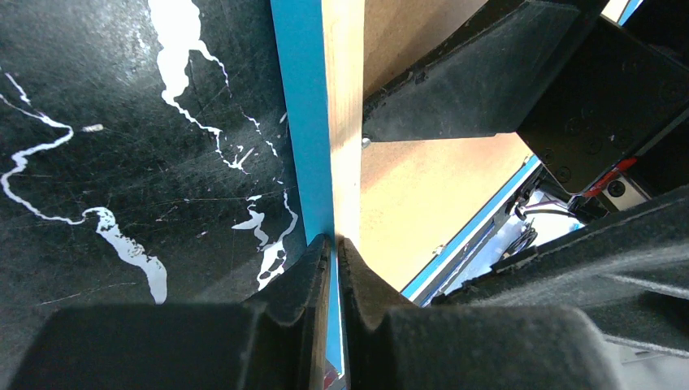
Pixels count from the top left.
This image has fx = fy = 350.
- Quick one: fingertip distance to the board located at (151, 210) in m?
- 0.073 meters
